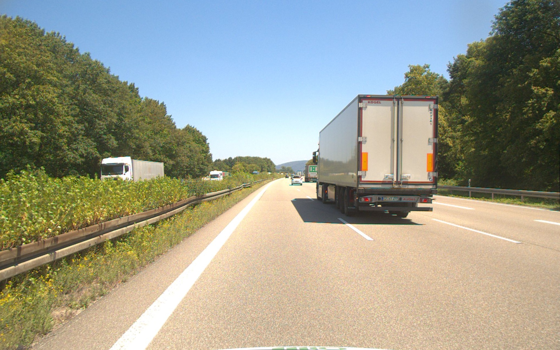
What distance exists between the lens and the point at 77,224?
6.68 meters

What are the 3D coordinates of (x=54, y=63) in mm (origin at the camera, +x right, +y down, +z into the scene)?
(-30075, -13515, 61587)

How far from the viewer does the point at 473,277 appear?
23.8 ft

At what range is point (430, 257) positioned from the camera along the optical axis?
9010 mm

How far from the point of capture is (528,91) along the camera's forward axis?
38.7 m

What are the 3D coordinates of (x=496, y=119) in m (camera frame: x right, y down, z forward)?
(19.78, -4.69, 44.00)

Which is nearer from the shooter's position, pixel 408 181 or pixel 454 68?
pixel 408 181

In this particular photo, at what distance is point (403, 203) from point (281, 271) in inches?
304

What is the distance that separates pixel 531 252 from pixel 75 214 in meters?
8.60

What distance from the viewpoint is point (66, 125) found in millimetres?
57530

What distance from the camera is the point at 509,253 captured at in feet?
31.2

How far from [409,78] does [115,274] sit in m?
70.3

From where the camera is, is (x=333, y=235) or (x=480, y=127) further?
(x=480, y=127)

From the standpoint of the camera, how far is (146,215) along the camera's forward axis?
9858 mm

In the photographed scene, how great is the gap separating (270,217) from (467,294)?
11.6m

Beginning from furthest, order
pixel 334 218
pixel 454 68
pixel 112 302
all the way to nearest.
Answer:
pixel 454 68, pixel 334 218, pixel 112 302

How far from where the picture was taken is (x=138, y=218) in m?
9.30

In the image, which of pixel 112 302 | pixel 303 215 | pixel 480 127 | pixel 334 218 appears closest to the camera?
pixel 112 302

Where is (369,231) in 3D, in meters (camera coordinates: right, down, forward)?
(2.35, 1.57, 13.01)

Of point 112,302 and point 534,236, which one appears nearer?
point 112,302

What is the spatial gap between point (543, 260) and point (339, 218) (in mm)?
8614

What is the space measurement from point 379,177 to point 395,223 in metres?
2.13

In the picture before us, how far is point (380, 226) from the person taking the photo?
14489 millimetres
